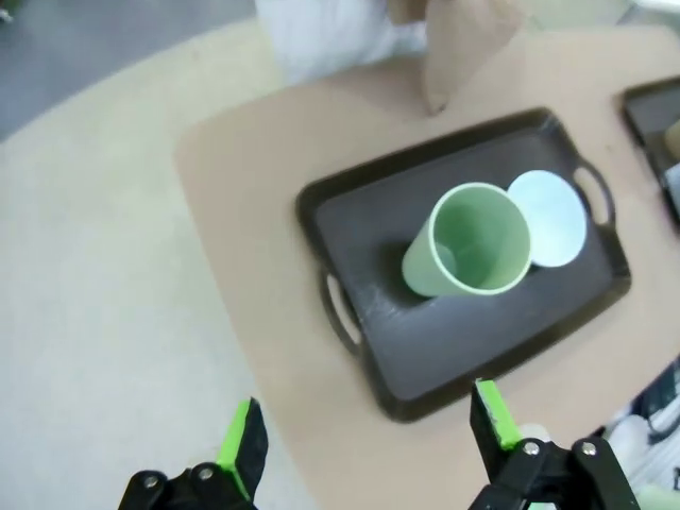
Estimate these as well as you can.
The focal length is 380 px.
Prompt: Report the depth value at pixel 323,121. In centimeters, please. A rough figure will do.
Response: 44

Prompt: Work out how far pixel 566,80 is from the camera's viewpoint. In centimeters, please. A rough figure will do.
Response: 49

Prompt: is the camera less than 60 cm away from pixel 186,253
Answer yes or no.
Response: No.

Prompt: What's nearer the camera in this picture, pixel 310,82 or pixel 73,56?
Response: pixel 310,82

